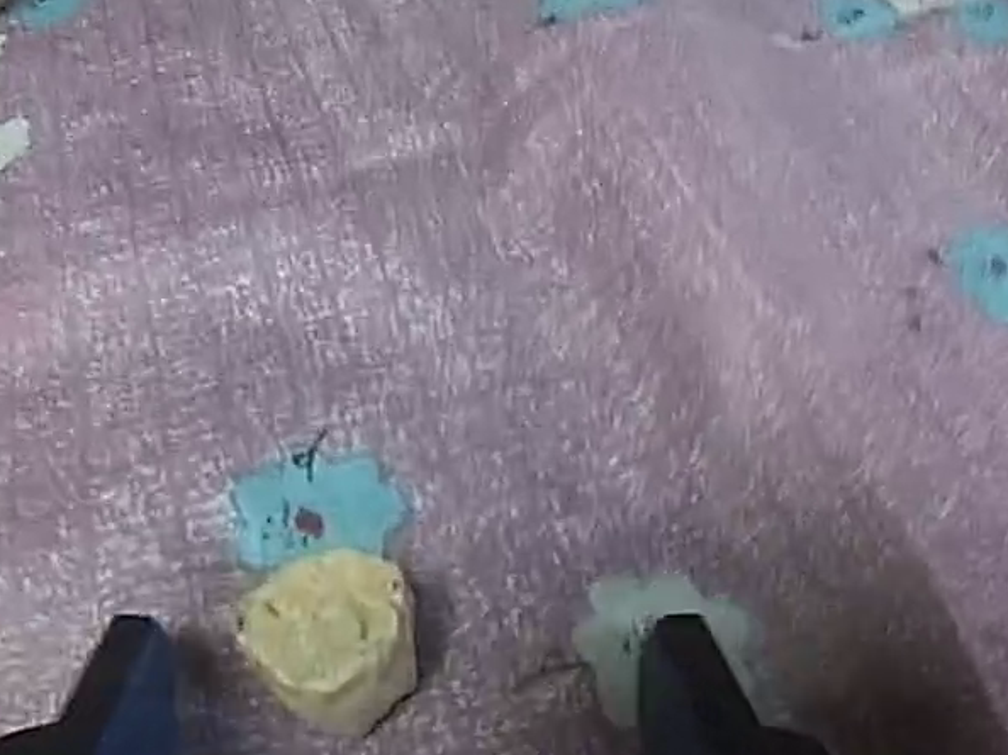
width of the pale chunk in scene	20 mm.
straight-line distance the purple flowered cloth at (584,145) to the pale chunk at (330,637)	93 mm.
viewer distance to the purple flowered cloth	165 mm.
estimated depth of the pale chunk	113 mm.
